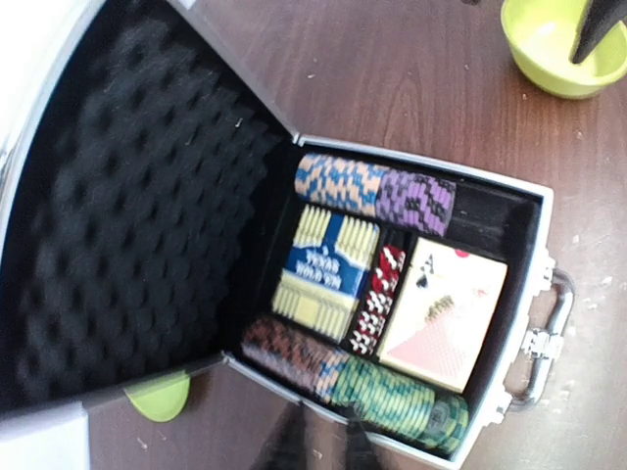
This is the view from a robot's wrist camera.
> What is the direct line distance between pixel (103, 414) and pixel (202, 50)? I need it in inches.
approximately 20.8 in
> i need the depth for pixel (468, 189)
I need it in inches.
approximately 8.6 in
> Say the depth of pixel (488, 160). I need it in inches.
approximately 9.3 in
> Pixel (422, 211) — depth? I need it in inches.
approximately 8.3 in
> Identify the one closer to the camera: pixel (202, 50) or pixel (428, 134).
pixel (202, 50)
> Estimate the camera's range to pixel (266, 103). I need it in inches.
approximately 8.3 in
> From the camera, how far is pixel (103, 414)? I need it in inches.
approximately 15.5 in
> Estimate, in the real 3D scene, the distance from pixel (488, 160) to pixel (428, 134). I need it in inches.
approximately 2.2 in
